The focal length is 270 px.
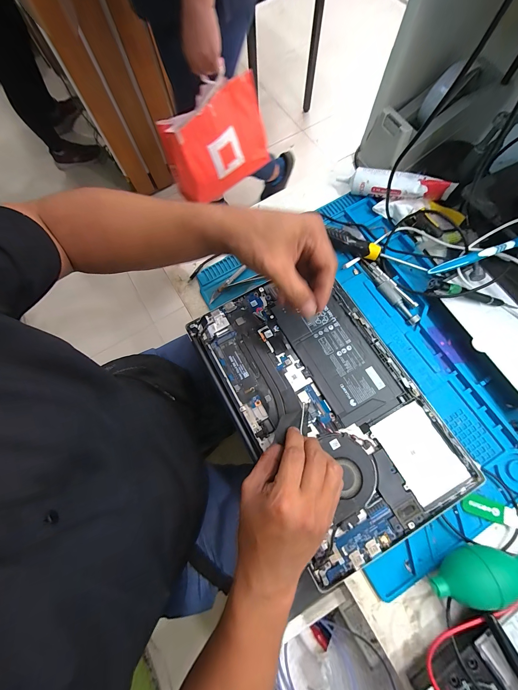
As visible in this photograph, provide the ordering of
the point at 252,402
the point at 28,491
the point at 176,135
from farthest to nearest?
the point at 176,135 > the point at 252,402 > the point at 28,491

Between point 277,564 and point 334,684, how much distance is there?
20.9 cm

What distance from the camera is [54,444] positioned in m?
0.217

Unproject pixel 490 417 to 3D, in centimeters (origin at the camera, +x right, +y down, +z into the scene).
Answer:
(29.8, 9.3, 34.3)

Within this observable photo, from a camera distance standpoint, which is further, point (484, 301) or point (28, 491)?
point (484, 301)

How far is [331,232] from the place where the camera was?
390 millimetres

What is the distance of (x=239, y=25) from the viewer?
0.624 metres

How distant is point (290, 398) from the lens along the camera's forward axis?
34.0cm

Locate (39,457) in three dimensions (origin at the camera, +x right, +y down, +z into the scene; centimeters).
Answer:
(-16.8, 8.6, 20.4)

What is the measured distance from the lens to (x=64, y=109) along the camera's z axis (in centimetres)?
168.7

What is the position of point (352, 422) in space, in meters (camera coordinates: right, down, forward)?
(0.117, 0.098, 0.335)

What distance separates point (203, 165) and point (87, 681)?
0.910m

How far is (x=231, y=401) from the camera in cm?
34.8

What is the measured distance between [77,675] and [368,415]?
32.7 centimetres

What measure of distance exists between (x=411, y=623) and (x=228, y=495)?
282mm

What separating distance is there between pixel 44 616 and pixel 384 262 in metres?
0.499

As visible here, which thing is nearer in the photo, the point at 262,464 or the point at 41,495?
the point at 41,495

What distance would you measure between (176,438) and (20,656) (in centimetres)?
25.9

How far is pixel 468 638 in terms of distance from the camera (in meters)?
0.261

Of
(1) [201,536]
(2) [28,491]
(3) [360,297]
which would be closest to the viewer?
(2) [28,491]

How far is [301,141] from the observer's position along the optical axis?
57.99 inches

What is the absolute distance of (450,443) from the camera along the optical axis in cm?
32.7

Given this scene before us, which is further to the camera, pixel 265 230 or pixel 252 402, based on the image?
pixel 252 402
